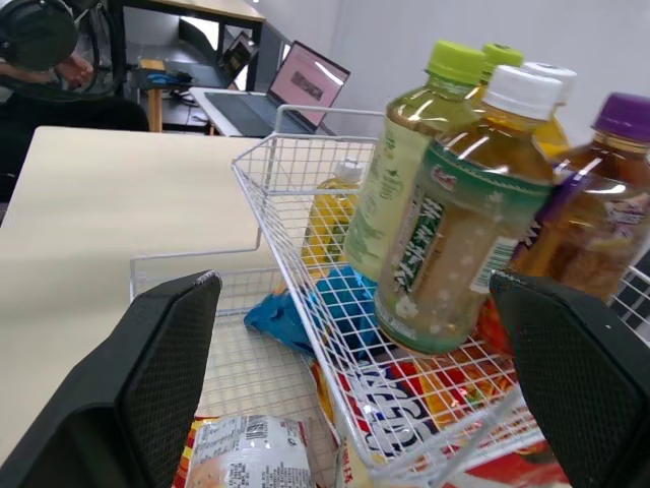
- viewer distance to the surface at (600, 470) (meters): 0.07
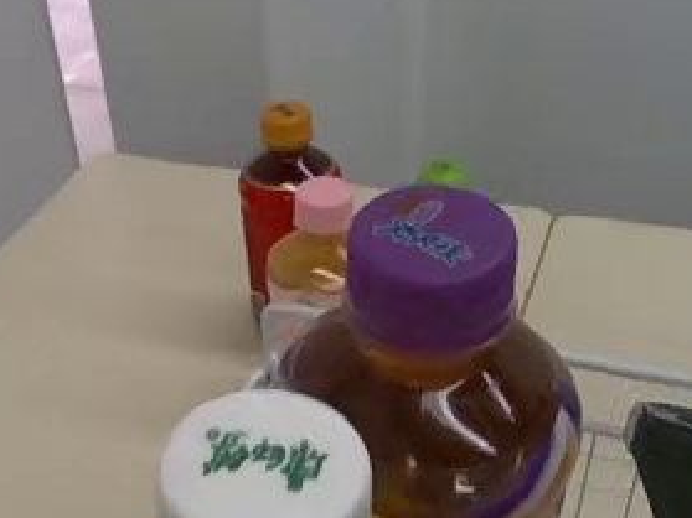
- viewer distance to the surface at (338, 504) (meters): 0.13
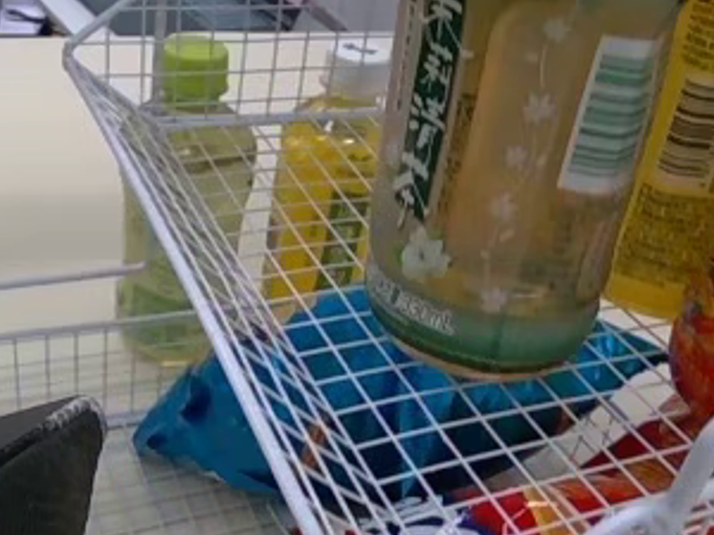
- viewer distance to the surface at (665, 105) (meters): 0.25
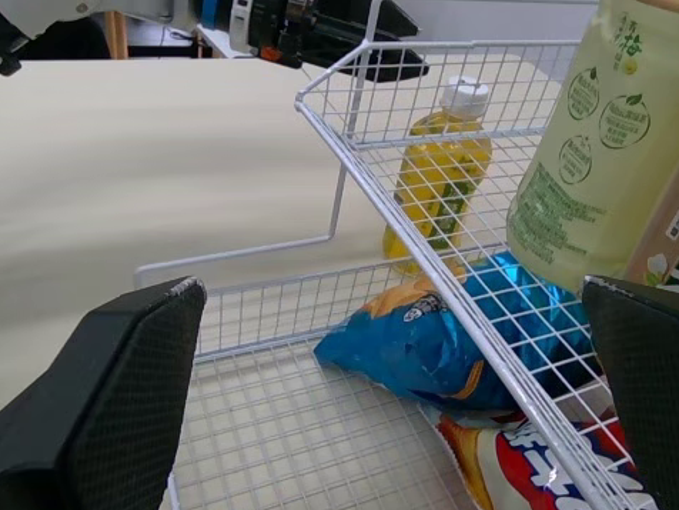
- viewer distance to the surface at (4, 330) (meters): 0.34
